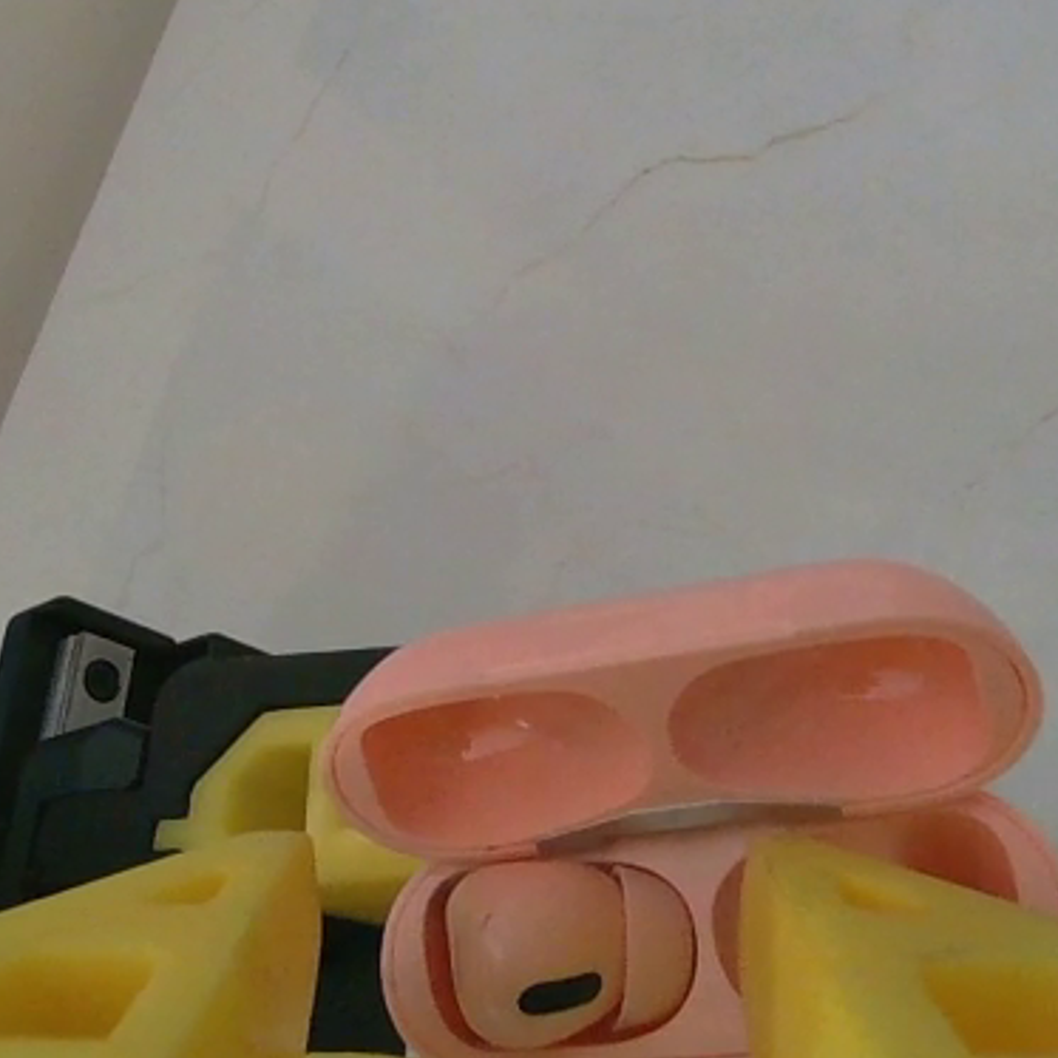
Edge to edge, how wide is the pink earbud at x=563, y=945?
Approximately 1.4cm
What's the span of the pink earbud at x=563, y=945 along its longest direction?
Approximately 2.2cm
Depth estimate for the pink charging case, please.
Approximately 9.6cm
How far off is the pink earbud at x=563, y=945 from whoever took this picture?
Approximately 9.4cm
